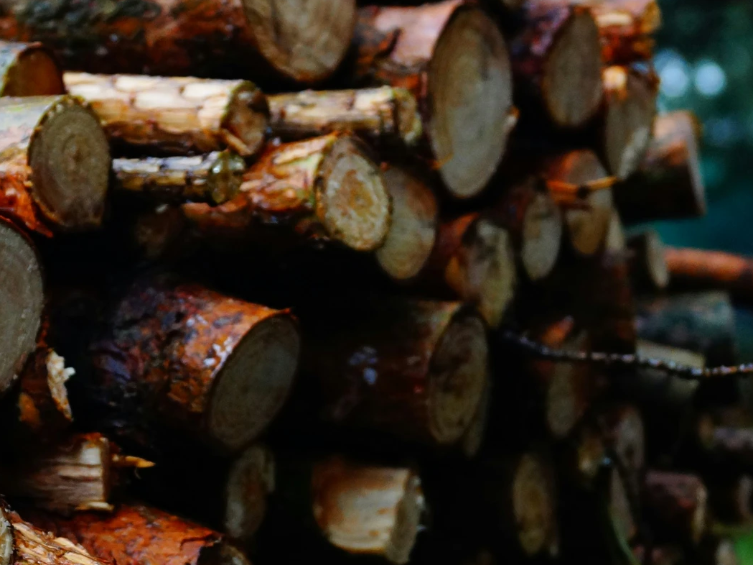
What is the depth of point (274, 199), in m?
2.23
